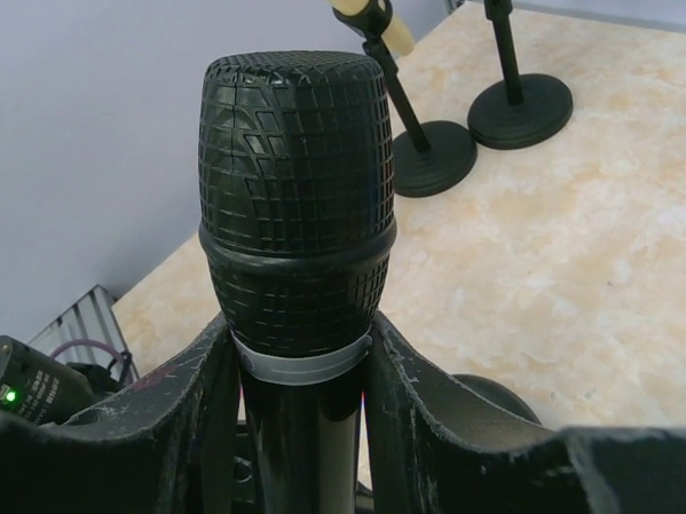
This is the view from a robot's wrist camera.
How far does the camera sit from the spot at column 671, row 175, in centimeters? 45.3 centimeters.
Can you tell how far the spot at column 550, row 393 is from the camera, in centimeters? 38.6 centimeters.
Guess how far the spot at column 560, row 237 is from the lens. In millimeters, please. 461 millimeters.
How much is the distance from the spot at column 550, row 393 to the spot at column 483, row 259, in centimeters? 14.1 centimeters.
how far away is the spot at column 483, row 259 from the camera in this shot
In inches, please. 18.9 inches.
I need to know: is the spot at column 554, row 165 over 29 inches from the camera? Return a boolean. False
